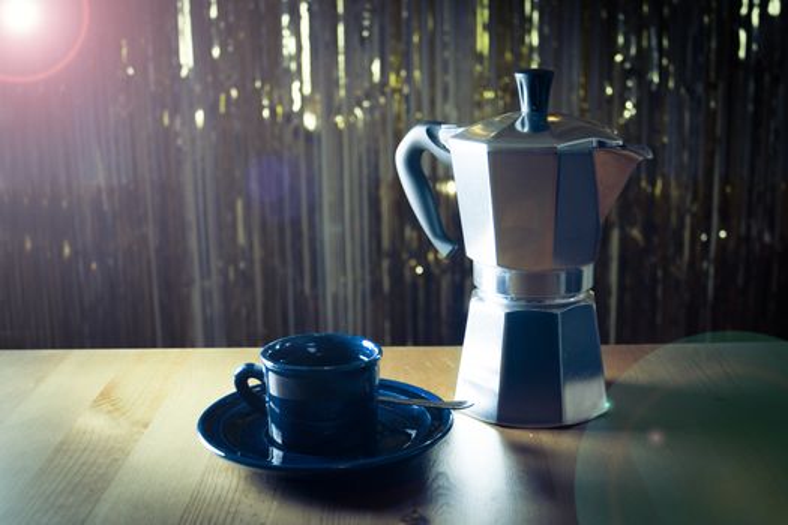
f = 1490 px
From the viewpoint of this photo, the moka pot base seen at x=532, y=350 is 30.2 inches away.
The distance between the lens and the metal coffee maker seen at x=526, y=252 is 30.0 inches.
Between the blue saucer seen at x=266, y=455 and the surface at x=33, y=371, the greater distance from the camera belongs to the surface at x=33, y=371.
The distance between the camera and the blue ceramic cup seen at x=317, y=392 comes out to 28.1 inches.
From where the picture was taken, the surface at x=553, y=221 is about 29.9 inches away.
In this image, the depth of the surface at x=478, y=237 is roughly 30.8 inches.
The depth at the surface at x=437, y=377 is 33.7 inches.
